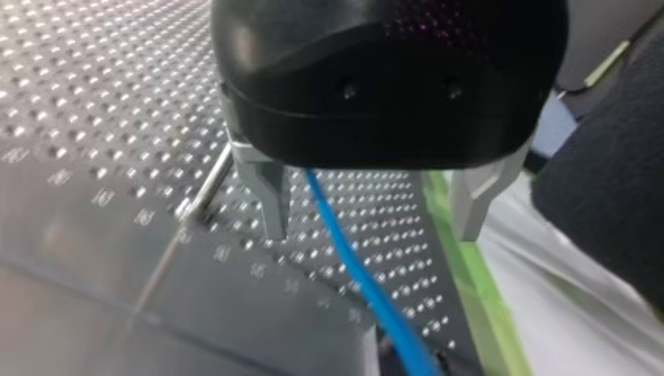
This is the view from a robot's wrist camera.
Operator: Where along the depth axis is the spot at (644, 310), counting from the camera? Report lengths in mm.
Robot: ~644 mm.
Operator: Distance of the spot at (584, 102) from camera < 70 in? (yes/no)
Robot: Yes.
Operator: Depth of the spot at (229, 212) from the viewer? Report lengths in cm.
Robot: ~26.6 cm.
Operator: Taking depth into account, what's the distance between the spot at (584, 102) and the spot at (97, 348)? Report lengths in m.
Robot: ~1.309 m.
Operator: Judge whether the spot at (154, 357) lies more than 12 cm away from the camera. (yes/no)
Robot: Yes.
